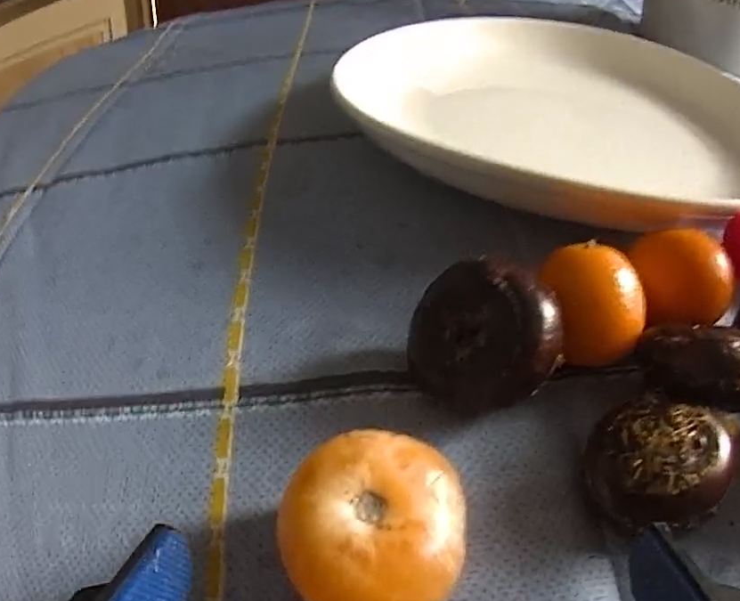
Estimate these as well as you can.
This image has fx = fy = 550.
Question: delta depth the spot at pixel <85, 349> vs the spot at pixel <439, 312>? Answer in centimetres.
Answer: 3.4

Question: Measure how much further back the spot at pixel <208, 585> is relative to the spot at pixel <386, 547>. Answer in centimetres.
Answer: 2.4

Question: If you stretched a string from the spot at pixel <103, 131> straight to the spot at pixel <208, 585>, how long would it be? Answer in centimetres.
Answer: 32.1

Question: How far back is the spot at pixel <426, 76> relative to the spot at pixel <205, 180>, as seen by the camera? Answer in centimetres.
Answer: 5.0

